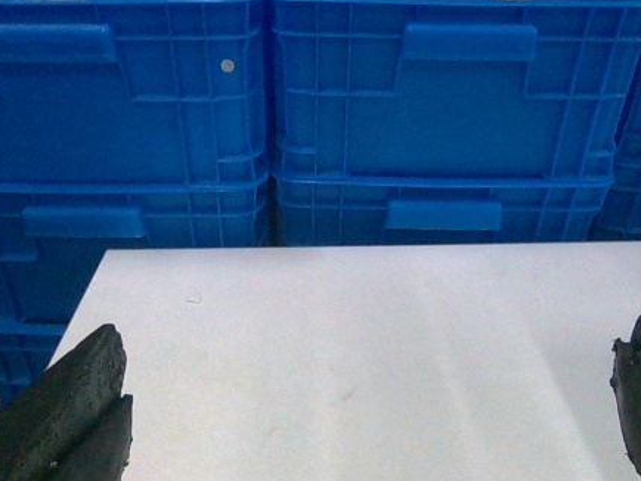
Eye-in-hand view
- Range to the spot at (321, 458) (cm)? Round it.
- Its depth is about 35 cm.
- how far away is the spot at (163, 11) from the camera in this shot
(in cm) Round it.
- Maybe 43 cm.
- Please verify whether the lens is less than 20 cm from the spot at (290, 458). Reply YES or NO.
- NO
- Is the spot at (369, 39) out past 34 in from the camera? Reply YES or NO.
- NO
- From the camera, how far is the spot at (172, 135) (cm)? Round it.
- The camera is 49 cm from the spot at (172, 135).
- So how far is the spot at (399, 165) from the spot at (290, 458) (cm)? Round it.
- 28 cm
